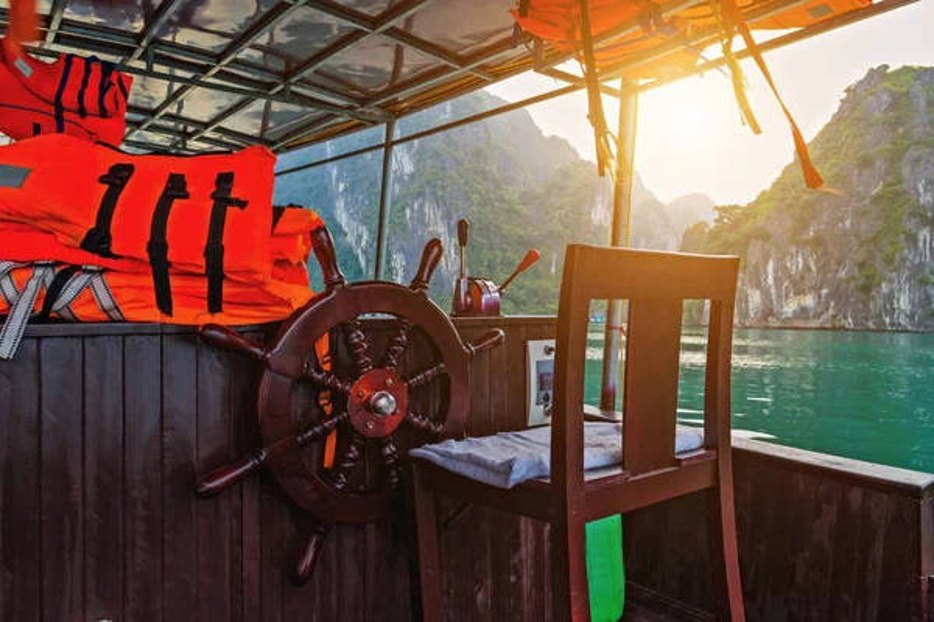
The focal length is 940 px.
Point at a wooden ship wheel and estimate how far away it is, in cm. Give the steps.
Position in the image: (349, 395)
Edges: (296, 582), (439, 243)
Span in pixels = √((439 − 296)² + (582 − 243)²) = 368 px
True span ≈ 70.0 cm
Depth = focal length × true span ÷ span in pixels = 940 × 70.0 ÷ 368 = 178.8 cm
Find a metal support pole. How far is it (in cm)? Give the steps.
Position in the image: (618, 241)
Edges: (609, 409), (625, 83)
Span in pixels = √((625 − 609)² + (409 − 83)²) = 326 px
True span ≈ 98.2 cm
Depth = focal length × true span ÷ span in pixels = 940 × 98.2 ÷ 326 = 283.2 cm
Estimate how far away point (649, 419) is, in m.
1.55
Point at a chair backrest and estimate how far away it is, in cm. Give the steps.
Position in the image: (642, 350)
Edges: (573, 487), (667, 254)
Span in pixels = √((667 − 573)² + (487 − 254)²) = 251 px
True span ≈ 41.1 cm
Depth = focal length × true span ÷ span in pixels = 940 × 41.1 ÷ 251 = 153.9 cm
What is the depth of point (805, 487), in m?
2.02
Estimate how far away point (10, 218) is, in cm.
149.1
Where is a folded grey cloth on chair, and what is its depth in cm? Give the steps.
Position in the image: (533, 451)
Edges: (411, 454), (701, 436)
Span in pixels = √((701 − 411)² + (454 − 436)²) = 291 px
True span ≈ 49.6 cm
Depth = focal length × true span ÷ span in pixels = 940 × 49.6 ÷ 291 = 160.2 cm
